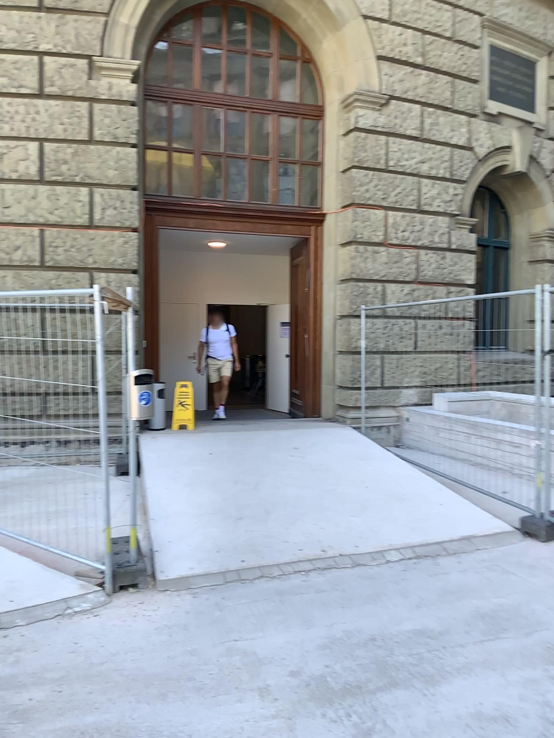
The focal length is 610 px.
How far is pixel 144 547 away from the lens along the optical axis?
4.53 meters

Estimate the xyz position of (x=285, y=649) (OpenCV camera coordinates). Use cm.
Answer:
(5, 151, 321)

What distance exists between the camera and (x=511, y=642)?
322 centimetres

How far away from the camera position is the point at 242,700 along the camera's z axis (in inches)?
110

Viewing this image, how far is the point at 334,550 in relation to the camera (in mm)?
4500

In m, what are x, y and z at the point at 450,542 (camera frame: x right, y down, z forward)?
(1.34, 1.39, 4.71)

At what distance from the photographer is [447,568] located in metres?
4.30

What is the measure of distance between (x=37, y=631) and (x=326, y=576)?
1840mm

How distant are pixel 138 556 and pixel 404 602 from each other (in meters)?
1.75

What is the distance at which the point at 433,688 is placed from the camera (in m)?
2.83

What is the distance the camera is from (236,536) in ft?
15.5

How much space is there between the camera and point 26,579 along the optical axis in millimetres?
4004

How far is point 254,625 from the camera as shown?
3.47 m

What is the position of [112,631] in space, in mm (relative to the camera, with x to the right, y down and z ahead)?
(-913, 1514, 3432)
